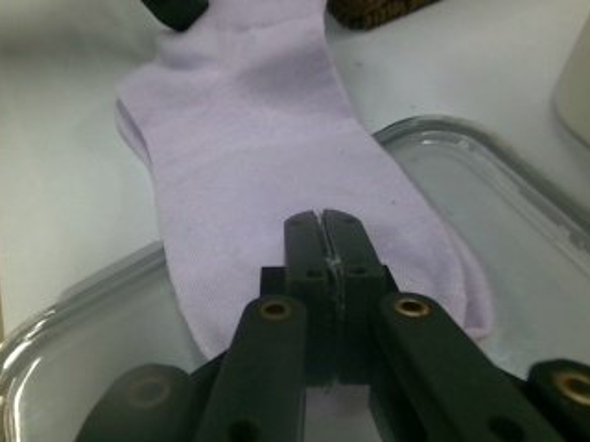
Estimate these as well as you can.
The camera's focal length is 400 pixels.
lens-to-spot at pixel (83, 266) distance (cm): 15
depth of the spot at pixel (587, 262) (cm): 13
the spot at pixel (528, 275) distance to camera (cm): 13
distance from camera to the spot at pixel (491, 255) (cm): 13
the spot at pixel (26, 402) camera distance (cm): 12
